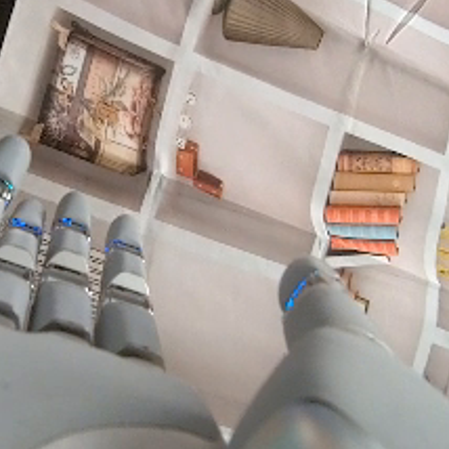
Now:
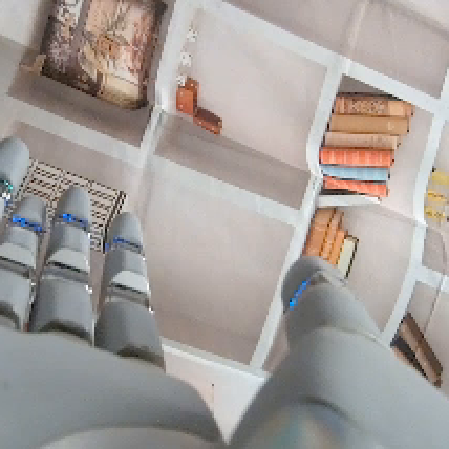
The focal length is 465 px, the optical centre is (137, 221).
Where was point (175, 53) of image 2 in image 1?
[174, 116]
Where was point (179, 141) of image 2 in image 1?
[179, 205]
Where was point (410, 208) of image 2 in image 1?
[421, 267]
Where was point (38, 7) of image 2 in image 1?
[37, 77]
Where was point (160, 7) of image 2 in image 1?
[159, 72]
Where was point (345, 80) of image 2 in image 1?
[347, 139]
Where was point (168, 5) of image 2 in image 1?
[167, 69]
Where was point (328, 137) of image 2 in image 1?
[332, 196]
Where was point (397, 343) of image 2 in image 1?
hidden
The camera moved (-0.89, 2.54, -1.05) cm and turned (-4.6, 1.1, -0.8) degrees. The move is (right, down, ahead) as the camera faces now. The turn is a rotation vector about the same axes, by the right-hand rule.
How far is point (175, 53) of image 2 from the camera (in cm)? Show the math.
Match in image 1: (174, 116)
Lens distortion: small, but non-square pixels can throw off triangulation
Estimated depth ≈ 52.3 cm
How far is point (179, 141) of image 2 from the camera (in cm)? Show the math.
Match in image 1: (179, 205)
Lens distortion: small, but non-square pixels can throw off triangulation
Estimated depth ≈ 50.8 cm
